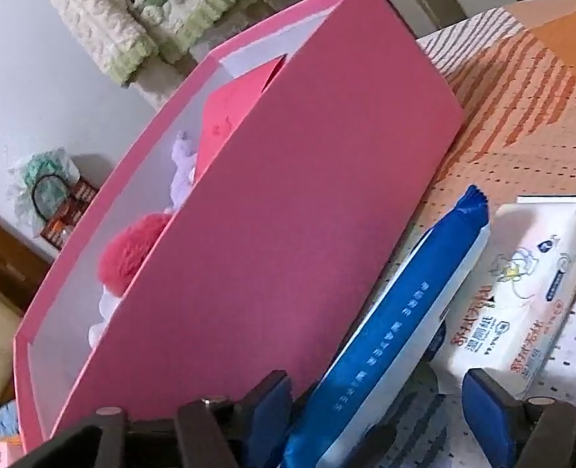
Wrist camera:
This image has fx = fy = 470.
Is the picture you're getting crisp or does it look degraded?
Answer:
It looks degraded, with soft detail and blotchy purple and white speckles along many edges.
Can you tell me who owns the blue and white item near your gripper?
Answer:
No, I can't tell who owns it from what I see.
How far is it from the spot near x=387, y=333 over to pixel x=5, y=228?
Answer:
The actual distance between the spot near x=387, y=333 and pixel x=5, y=228 is close to 159.5 cm.
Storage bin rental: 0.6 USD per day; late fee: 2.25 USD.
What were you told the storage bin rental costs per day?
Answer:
0.6 USD per day
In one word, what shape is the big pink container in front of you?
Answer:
Rectangular
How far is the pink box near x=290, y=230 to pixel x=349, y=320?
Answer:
In the real scene, the pink box near x=290, y=230 and pixel x=349, y=320 are separated by 6.0 cm, point to point.
